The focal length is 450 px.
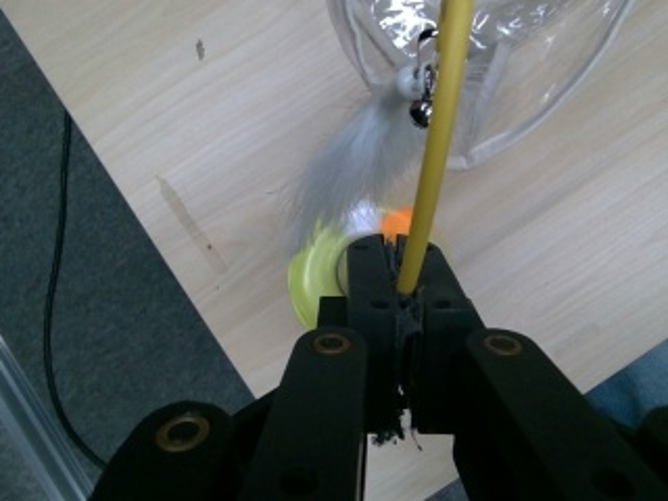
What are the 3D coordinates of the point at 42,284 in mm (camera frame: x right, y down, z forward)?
(-637, 75, 1011)

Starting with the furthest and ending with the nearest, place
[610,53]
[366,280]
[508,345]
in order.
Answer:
[610,53]
[366,280]
[508,345]

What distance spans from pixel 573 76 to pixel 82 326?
1.035 metres

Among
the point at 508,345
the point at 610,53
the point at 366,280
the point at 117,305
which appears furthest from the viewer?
the point at 117,305

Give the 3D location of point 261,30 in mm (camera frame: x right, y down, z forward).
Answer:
(-55, -169, 350)

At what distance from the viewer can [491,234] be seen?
0.340m

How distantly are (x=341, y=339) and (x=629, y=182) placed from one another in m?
0.347

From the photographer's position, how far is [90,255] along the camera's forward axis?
39.54 inches

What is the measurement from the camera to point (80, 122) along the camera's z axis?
357 mm

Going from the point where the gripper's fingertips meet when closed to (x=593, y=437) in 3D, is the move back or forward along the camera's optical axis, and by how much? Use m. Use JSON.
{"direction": "back", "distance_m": 0.061}

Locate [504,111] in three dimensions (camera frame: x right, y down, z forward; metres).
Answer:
(0.130, -0.106, 0.340)

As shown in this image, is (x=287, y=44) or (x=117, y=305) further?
(x=117, y=305)

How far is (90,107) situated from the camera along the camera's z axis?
0.357 m

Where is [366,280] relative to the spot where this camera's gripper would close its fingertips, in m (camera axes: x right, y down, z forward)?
(-0.006, -0.001, -0.009)

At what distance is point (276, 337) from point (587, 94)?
301mm

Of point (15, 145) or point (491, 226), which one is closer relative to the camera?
point (491, 226)

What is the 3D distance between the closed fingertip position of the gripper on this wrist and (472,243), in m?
0.246

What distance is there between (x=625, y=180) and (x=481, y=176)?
110mm

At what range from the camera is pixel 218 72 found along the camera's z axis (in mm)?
351

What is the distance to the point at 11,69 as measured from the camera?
1015 millimetres

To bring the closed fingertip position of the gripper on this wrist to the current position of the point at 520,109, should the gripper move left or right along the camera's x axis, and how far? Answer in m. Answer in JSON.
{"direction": "right", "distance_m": 0.129}

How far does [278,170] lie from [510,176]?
6.95 inches

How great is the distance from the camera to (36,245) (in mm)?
1012

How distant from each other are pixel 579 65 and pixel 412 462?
0.329 metres

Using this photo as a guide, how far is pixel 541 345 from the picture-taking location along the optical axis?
0.338 metres

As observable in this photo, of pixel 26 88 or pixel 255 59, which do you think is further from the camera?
pixel 26 88

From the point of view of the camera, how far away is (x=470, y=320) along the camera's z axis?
84 mm
